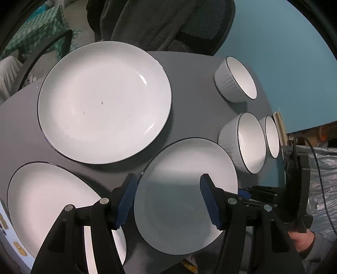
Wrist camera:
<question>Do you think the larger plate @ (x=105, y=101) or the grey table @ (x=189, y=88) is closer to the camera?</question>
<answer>larger plate</answer>
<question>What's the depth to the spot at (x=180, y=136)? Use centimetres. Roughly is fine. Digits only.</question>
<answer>21</answer>
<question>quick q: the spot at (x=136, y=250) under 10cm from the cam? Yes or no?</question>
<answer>no</answer>
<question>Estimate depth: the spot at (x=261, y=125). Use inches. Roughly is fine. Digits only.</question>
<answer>11</answer>
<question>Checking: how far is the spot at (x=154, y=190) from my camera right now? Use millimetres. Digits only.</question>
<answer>169</answer>
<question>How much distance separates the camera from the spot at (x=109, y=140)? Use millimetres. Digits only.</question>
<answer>152</answer>
